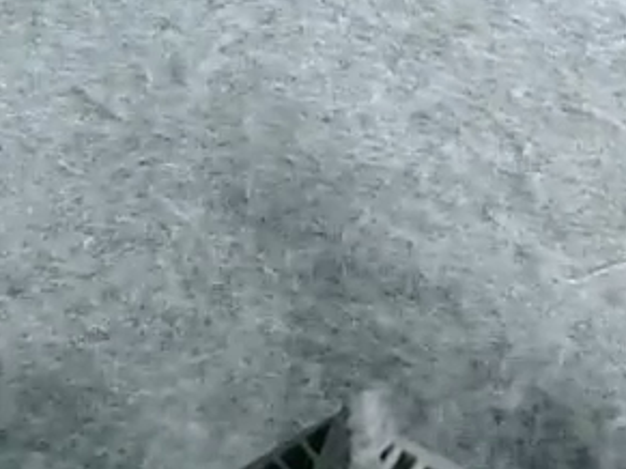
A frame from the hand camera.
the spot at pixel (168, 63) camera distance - 0.258 metres.
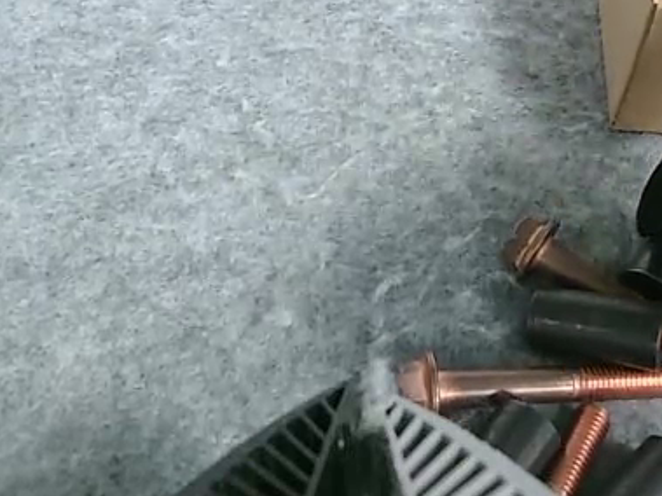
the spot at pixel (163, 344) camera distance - 0.217 metres.
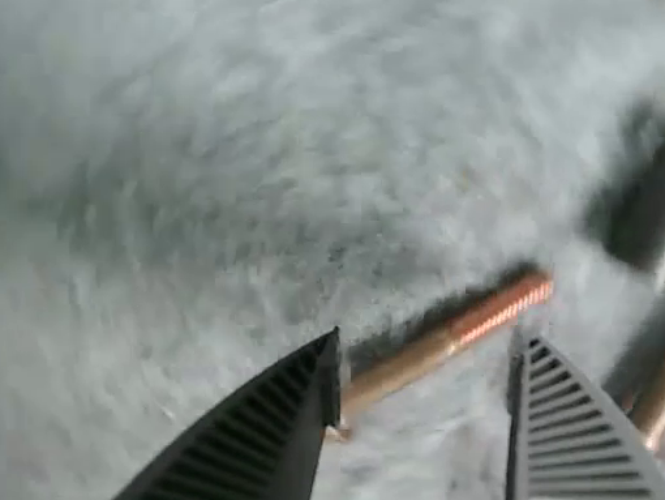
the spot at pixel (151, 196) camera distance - 0.155 metres.
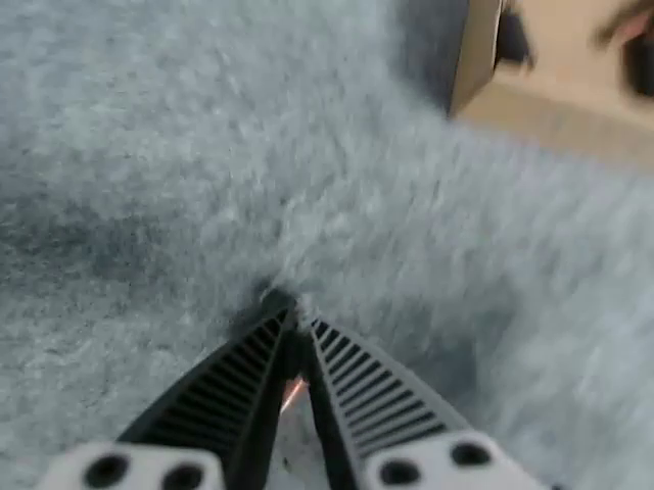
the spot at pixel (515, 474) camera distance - 0.069 metres.
